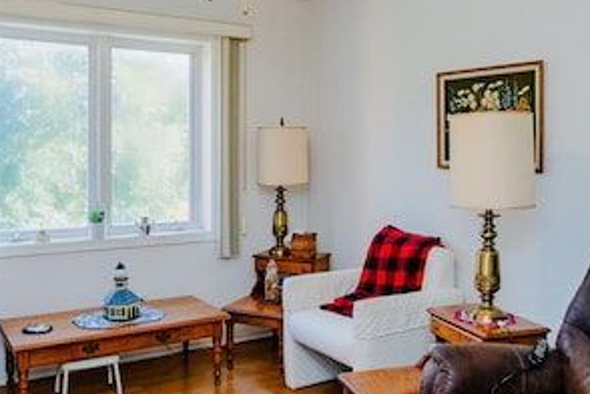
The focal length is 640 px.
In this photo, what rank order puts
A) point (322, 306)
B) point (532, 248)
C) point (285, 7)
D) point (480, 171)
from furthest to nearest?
point (285, 7) → point (322, 306) → point (532, 248) → point (480, 171)

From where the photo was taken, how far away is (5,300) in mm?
3757

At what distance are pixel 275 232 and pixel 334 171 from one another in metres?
0.61

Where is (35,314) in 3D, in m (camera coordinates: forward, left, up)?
(3.83, 1.56, -0.70)

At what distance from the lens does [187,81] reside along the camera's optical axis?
4.38 metres

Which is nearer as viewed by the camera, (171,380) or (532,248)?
(532,248)

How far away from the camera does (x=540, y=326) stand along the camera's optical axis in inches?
114

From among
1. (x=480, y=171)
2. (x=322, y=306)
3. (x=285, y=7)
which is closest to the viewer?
(x=480, y=171)

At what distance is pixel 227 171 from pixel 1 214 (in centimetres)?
145

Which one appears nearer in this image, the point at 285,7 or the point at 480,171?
the point at 480,171

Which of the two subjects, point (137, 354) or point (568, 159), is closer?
point (568, 159)

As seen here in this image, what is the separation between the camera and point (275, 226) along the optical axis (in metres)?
4.49

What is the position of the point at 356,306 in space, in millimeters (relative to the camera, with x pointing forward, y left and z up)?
(3158, -301, -536)

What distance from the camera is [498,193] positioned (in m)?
2.70

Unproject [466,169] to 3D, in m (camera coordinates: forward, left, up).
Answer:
(2.77, -0.75, 0.12)

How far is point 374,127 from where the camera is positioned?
423 centimetres

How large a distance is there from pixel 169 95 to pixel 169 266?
1157 mm

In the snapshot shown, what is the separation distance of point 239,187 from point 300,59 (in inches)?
43.0

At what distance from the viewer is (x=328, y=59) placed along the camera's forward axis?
4.61 metres

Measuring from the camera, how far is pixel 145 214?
14.1 ft

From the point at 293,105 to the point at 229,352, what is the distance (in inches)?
72.7

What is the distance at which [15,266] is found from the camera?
149 inches

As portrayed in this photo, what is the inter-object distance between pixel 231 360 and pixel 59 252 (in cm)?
127
